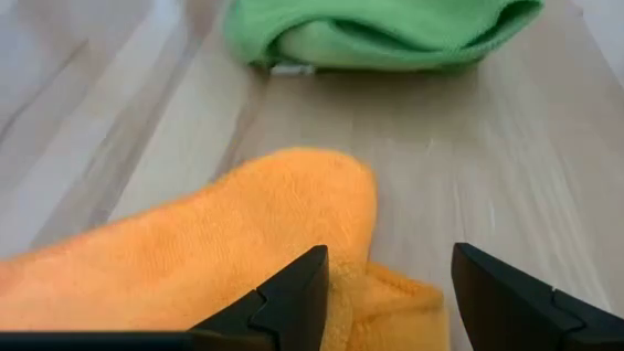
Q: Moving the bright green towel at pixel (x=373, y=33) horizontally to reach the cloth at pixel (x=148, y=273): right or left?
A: Left
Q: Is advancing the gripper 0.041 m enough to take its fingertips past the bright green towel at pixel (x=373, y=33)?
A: No
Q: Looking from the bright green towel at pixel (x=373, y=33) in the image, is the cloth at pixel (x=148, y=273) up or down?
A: Down
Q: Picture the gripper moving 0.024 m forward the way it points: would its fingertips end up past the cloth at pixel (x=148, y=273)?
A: Yes
